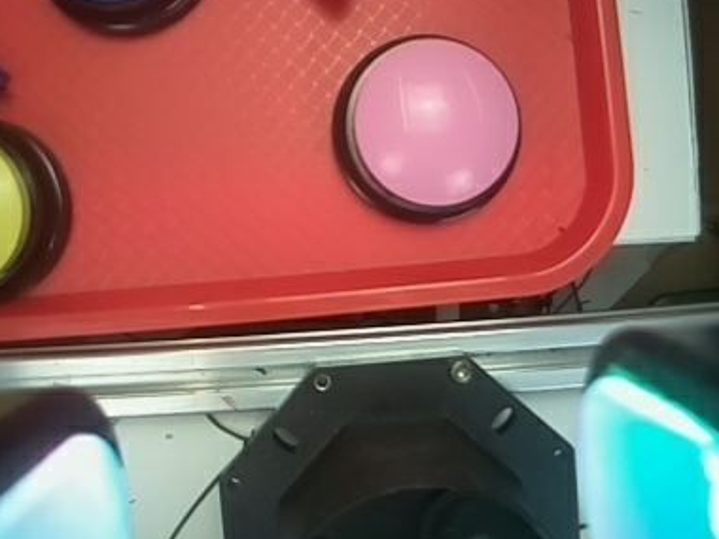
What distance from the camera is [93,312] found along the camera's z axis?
0.910ft

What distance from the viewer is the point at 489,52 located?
0.934ft

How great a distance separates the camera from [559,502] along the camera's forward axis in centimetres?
26.9

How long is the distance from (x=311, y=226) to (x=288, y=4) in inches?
4.08

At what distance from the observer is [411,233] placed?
29.0cm

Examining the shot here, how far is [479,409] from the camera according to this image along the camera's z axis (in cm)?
26.7

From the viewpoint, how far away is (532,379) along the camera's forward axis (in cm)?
28.8

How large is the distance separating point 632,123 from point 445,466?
0.188m

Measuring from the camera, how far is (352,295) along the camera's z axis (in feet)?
0.924

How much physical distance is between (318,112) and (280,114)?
17 millimetres

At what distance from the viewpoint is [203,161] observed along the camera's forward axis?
11.15 inches

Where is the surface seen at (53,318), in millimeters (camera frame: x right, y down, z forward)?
(-136, 22, 276)

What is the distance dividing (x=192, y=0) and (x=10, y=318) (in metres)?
0.165

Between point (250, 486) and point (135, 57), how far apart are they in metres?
0.197

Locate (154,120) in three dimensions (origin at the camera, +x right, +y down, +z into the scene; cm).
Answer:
(-9.5, -6.8, 28.1)

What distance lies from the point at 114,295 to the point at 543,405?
0.203m

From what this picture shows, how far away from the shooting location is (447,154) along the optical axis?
0.262m

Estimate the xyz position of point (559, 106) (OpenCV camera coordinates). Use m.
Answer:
(0.094, -0.076, 0.289)
